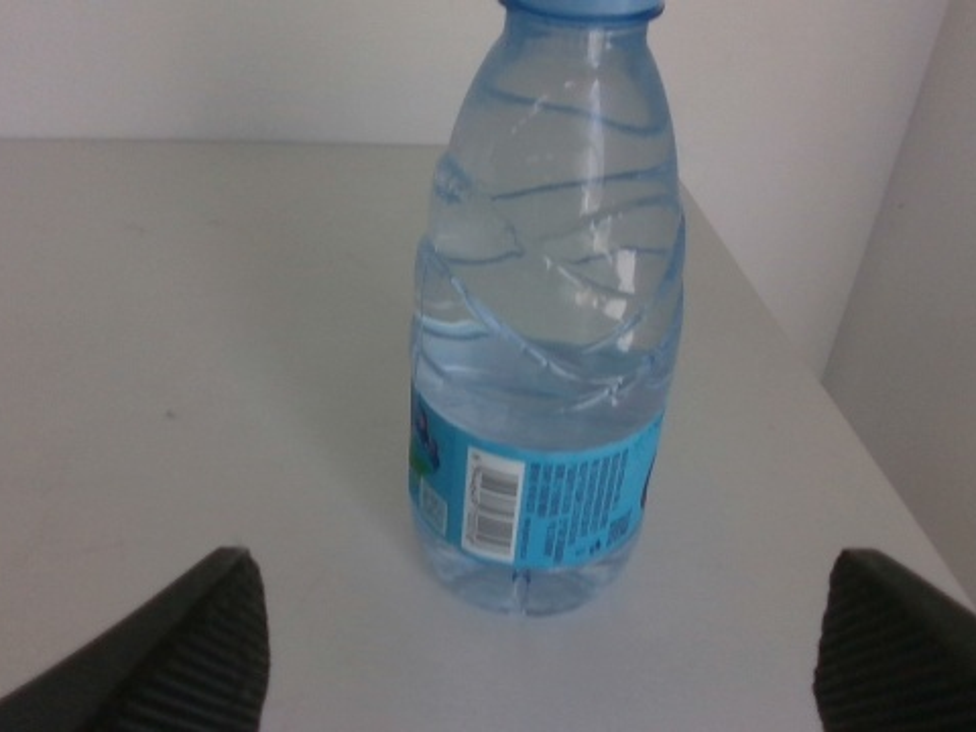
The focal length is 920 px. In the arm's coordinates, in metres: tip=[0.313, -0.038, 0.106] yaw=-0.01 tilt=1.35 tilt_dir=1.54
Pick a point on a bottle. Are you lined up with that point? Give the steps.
Bottle: pixel (576, 112)
Where the gripper would land if lowered straight down: below the picture
Gap right in the picture ≈ 0.006 m
Gap up in the picture ≈ 0.102 m
Picture right, in the arm's axes = (cos(yaw), sin(yaw)) = (cos(-0.01), sin(-0.01)) = (1.000, -0.010)
Picture up, in the arm's axes = (-sin(yaw), cos(yaw)) = (0.010, 1.000)
Move = gap right * picture right + gap up * picture up = 0.006 * (1.000, -0.010) + 0.102 * (0.010, 1.000) = (0.007, 0.102) m
New position = tip + move = (0.313, -0.038) + (0.007, 0.102) = (0.320, 0.064) m
Distance to move = sqrt(0.007^2 + 0.102^2) = 0.102 m
Lined up (within 0.02 m)? 0.102 >= 0.02, so no
